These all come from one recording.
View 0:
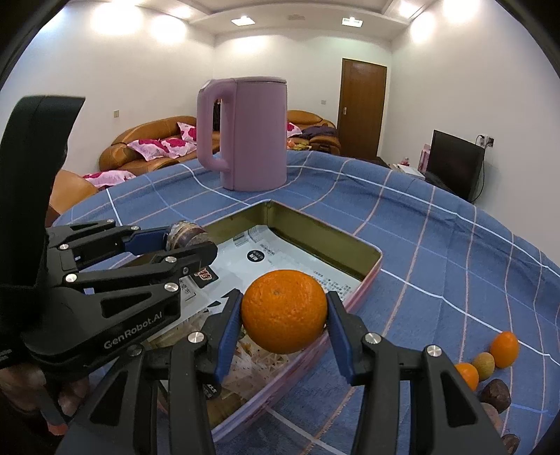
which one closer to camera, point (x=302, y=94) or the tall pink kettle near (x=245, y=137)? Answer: The tall pink kettle near (x=245, y=137)
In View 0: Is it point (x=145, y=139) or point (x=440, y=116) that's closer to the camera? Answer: Point (x=440, y=116)
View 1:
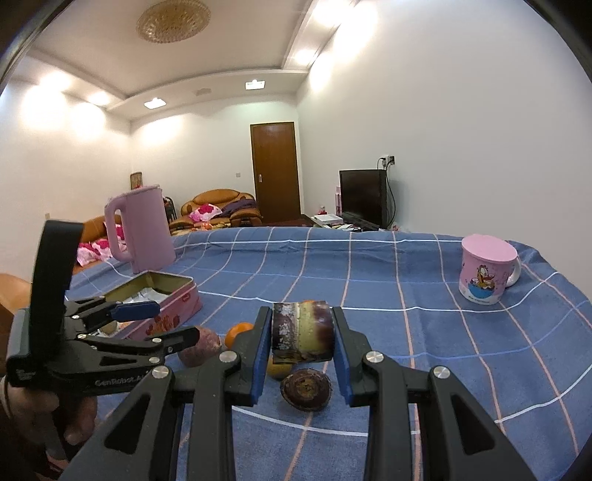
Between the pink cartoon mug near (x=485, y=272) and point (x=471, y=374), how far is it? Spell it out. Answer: One hundred sixty-two millimetres
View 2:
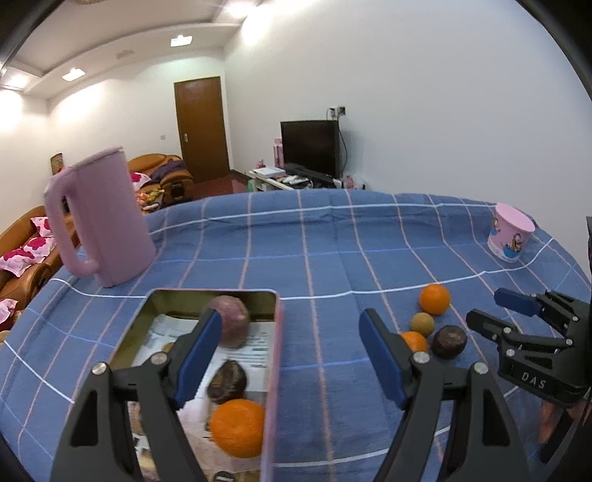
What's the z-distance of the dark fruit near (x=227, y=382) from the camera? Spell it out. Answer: One hundred forty-eight millimetres
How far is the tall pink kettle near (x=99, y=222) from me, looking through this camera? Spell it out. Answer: Two hundred fifty-two millimetres
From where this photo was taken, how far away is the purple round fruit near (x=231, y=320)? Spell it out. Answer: One hundred eighty-nine millimetres
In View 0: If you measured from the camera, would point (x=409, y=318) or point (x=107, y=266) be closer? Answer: Point (x=409, y=318)
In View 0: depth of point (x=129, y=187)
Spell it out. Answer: Three hundred thirty-nine millimetres
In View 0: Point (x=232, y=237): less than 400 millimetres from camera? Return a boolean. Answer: True
